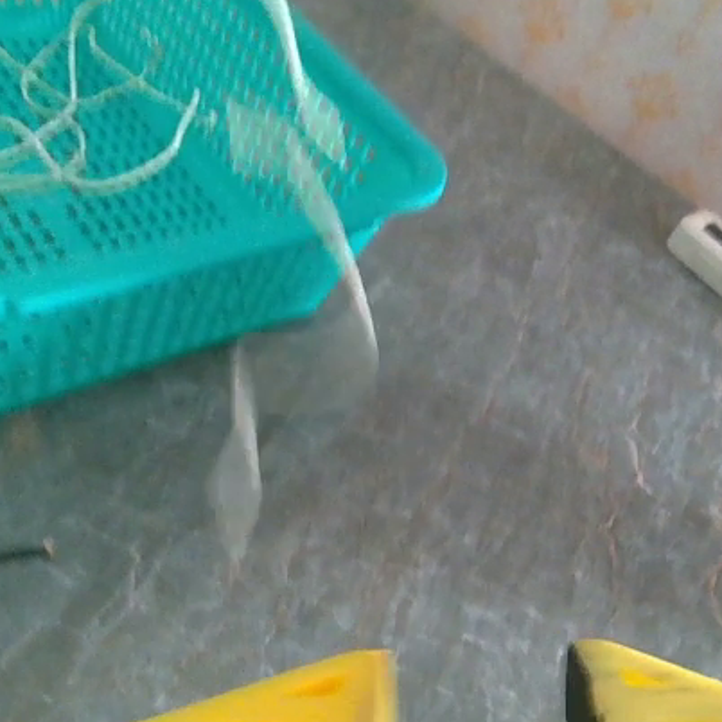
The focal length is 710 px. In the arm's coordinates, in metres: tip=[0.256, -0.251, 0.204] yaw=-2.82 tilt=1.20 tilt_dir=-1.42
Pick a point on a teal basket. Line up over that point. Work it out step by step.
Teal basket: pixel (167, 311)
Spot straight below the gripper: below the picture
Error right in the picture ≈ -0.080 m
Error up in the picture ≈ 0.188 m
Picture right, in the arm's axes = (cos(yaw), sin(yaw)) = (cos(-2.82), sin(-2.82)) = (-0.949, -0.316)
Picture up, in the arm's axes = (-sin(yaw), cos(yaw)) = (0.316, -0.949)
Move = error right * picture right + error up * picture up = -0.080 * (-0.949, -0.316) + 0.188 * (0.316, -0.949) = (0.135, -0.153) m
New position = tip + move = (0.256, -0.251) + (0.135, -0.153) = (0.391, -0.404) m
Distance to move = sqrt(0.135^2 + (-0.153)^2) = 0.204 m
Lined up to begin with (within 0.02 m)? 0.204 >= 0.02, so no
